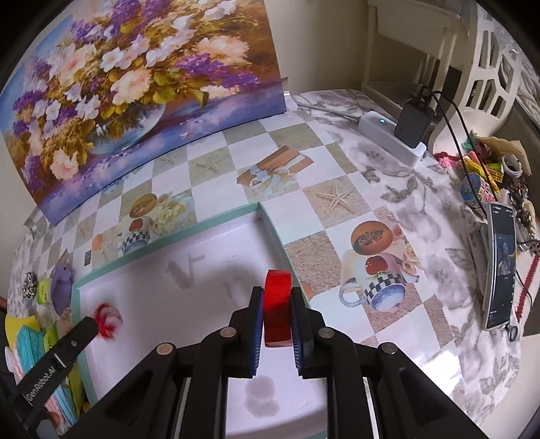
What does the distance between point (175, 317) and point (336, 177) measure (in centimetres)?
25.5

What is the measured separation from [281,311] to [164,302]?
157mm

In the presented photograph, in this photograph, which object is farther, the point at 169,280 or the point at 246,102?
the point at 246,102

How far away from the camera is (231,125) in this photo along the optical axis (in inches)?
12.54

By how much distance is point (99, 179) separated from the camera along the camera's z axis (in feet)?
0.93

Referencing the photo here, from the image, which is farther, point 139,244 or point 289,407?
point 139,244

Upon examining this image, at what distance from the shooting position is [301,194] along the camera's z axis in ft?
0.81

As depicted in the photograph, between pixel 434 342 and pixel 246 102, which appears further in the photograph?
pixel 246 102

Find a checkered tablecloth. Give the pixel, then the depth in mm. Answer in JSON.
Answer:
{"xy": [303, 216], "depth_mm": 233}

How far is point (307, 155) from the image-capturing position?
0.27m

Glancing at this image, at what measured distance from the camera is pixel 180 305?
0.20 metres

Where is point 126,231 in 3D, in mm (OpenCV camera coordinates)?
(-213, -9, 246)

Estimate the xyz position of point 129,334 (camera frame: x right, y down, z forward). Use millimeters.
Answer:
(-170, 114, 182)

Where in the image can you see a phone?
[501,266]

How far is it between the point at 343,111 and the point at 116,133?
16.38 inches

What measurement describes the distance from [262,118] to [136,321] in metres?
0.37

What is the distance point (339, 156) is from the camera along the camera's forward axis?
0.885 ft

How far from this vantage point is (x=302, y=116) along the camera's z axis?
31.8cm

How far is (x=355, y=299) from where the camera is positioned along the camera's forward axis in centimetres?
18.8
